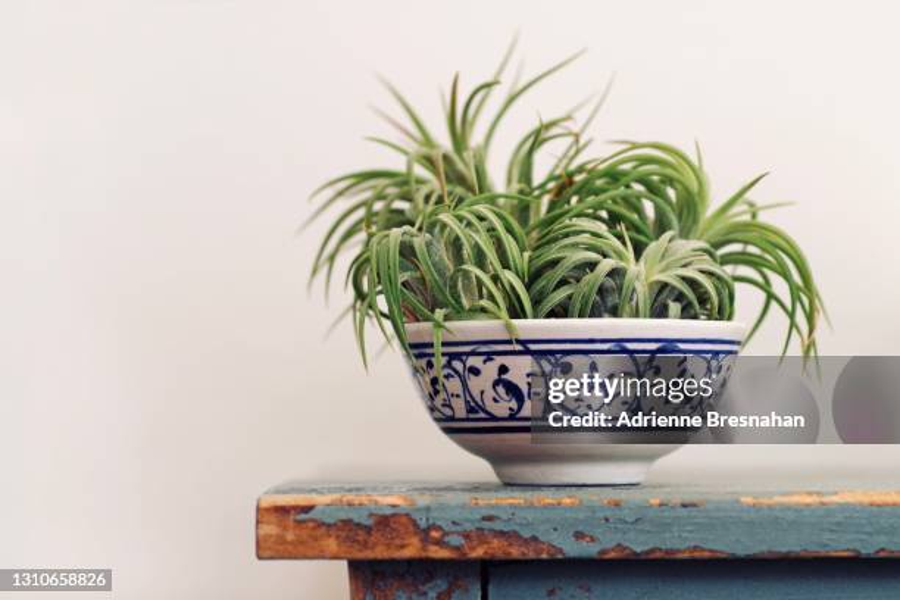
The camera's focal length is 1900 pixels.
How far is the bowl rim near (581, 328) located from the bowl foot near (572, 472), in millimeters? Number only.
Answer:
56
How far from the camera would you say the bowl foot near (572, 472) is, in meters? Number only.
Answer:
0.68
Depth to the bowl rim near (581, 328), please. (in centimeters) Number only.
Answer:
66
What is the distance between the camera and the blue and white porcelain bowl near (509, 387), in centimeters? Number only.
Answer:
67
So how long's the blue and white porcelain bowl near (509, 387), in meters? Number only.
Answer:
0.11
